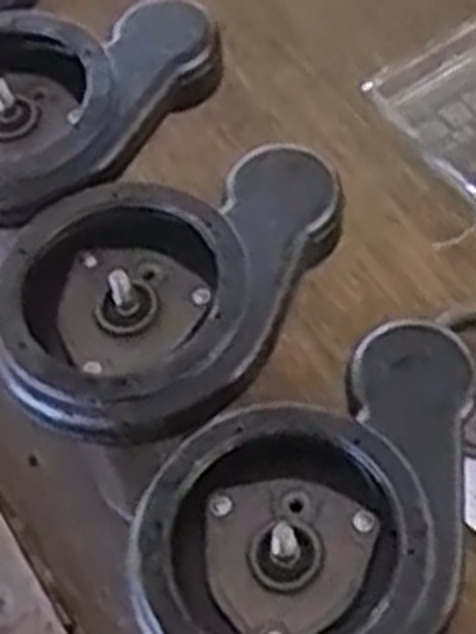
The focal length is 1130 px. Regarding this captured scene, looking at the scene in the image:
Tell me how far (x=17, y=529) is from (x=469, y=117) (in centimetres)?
40.3

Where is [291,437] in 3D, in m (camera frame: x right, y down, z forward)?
(0.022, 0.048, 0.459)

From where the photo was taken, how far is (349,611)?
440mm

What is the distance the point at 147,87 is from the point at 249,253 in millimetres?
111

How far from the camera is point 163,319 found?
1.708 feet

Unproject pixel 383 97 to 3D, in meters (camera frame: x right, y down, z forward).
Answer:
(0.099, -0.151, 0.761)

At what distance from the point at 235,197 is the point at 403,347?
11.2cm

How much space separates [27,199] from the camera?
1.770ft

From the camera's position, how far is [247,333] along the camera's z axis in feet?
1.59

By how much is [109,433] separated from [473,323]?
272 mm

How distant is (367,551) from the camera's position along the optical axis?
45.0 cm

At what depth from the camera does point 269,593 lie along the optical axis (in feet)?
1.47

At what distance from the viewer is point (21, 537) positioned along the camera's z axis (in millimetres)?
665

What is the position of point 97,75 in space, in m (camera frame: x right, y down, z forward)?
(-0.070, -0.120, 0.561)

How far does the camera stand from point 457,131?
0.77m

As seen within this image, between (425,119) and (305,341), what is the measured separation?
7.47 inches

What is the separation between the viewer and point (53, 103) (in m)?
0.58
